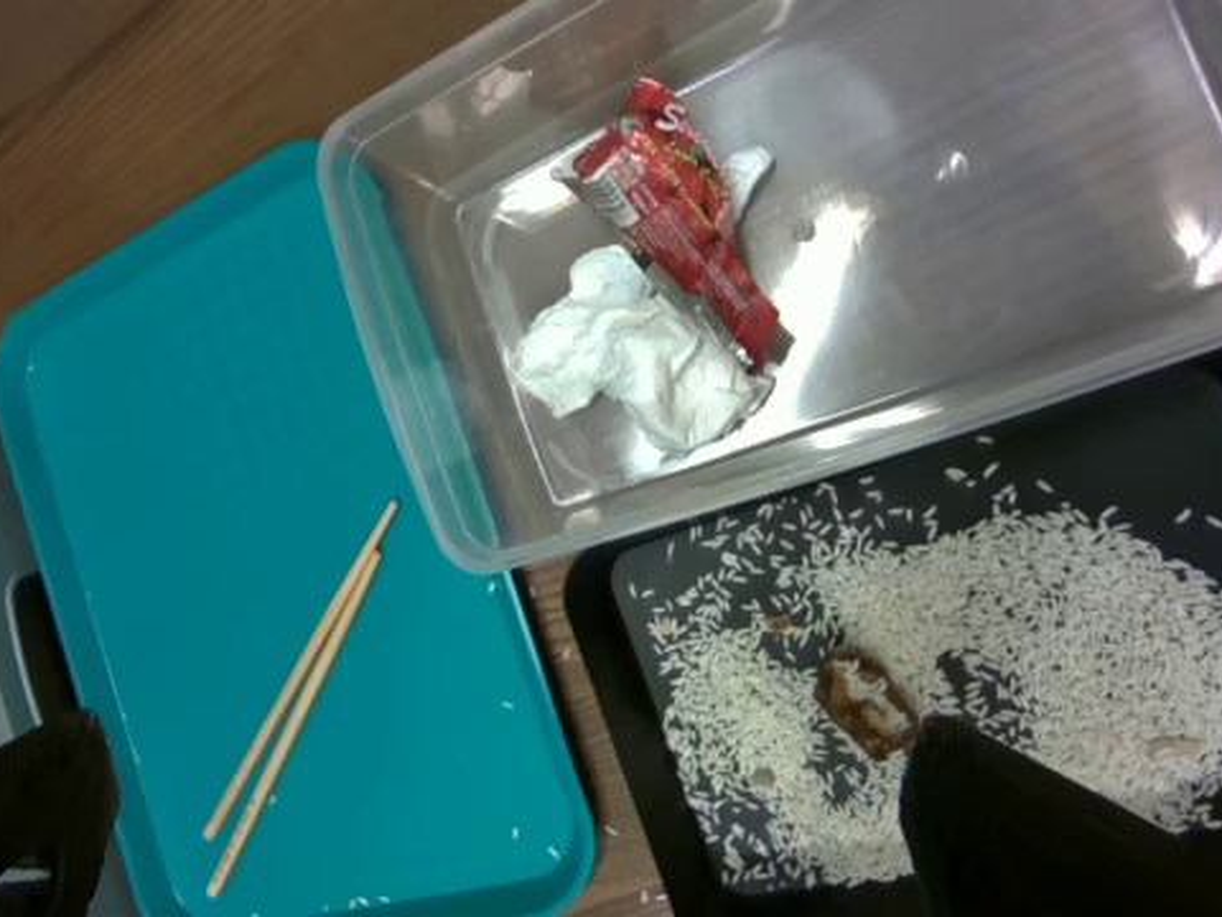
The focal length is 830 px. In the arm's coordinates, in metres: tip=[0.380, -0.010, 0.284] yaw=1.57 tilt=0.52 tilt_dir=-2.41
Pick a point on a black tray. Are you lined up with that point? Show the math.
Black tray: pixel (1210, 421)
Going straight down, the gripper lands at: (743, 505)
Error right in the picture ≈ 0.165 m
Error up in the picture ≈ 0.039 m
Picture right, in the arm's axes = (cos(yaw), sin(yaw)) = (cos(1.57), sin(1.57)) = (0.001, 1.000)
Picture up, in the arm's axes = (-sin(yaw), cos(yaw)) = (-1.000, 0.001)
Move = error right × picture right + error up × picture up = 0.165 × (0.001, 1.000) + 0.039 × (-1.000, 0.001) = (-0.039, 0.165) m
Target = tip + move = (0.380, -0.010) + (-0.039, 0.165) = (0.341, 0.155) m
Distance to move = √((-0.039)² + 0.165²) = 0.170 m
Lined up (within 0.02 m)? 0.170 ≥ 0.02, so no
